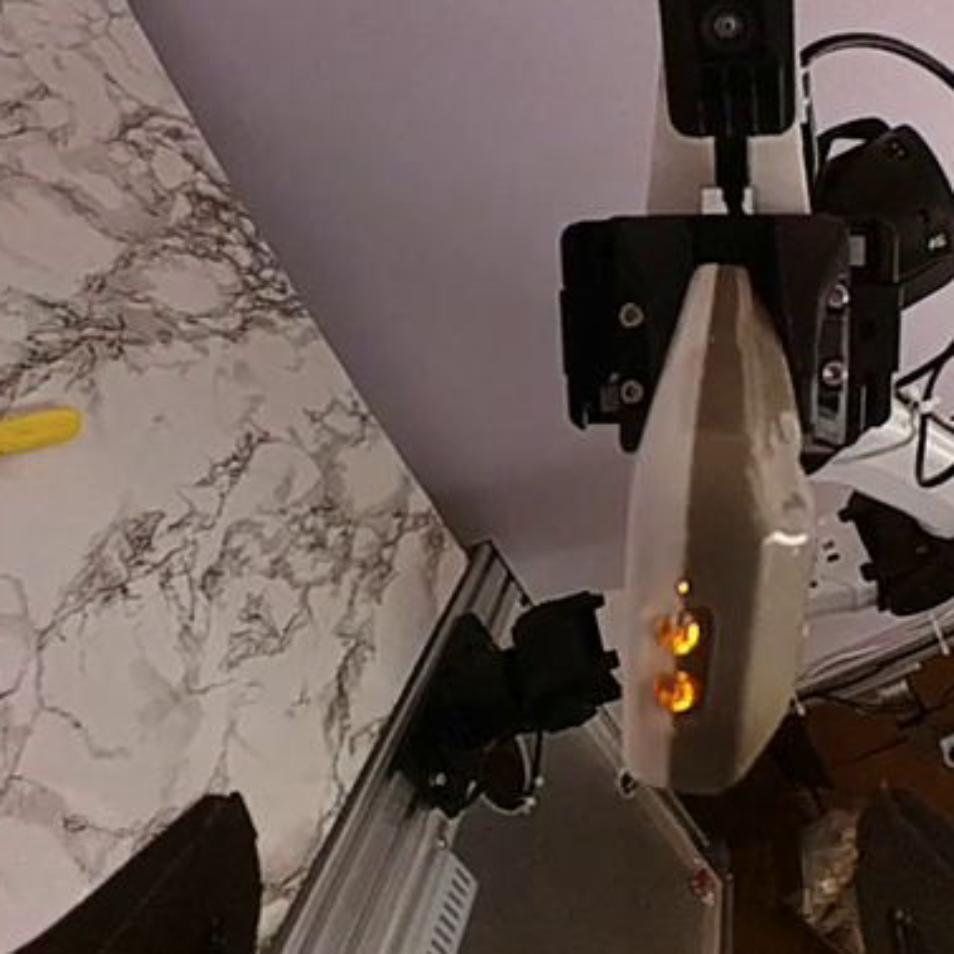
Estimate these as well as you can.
Tell me how far the end effector's fingertips are from the yellow screwdriver at column 46, row 427.
(A) 1.819 m
(B) 0.417 m
(C) 0.871 m
(B)

